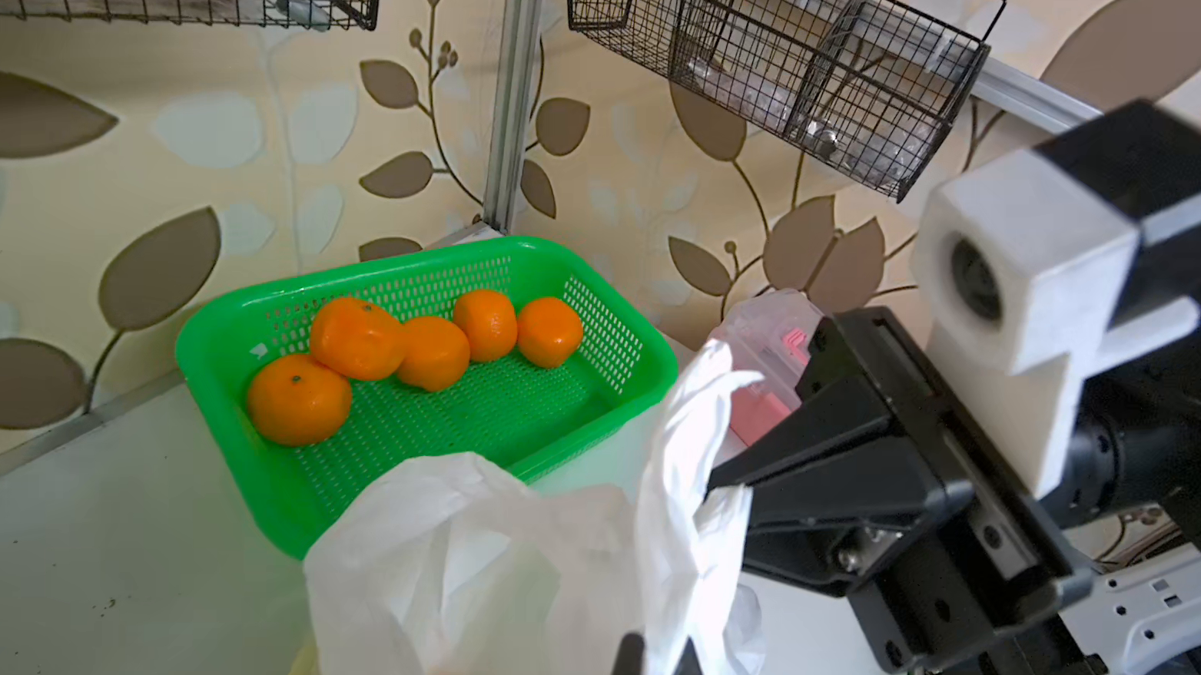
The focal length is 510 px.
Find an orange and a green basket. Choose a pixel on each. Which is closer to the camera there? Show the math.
Orange: at (298, 400), depth: about 42.3 cm
Green basket: at (529, 416), depth: about 55.3 cm
Compare the depths: 42.3 < 55.3
Answer: orange
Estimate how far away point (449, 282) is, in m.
0.552
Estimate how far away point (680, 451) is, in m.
0.108
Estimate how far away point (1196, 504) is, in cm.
20.7
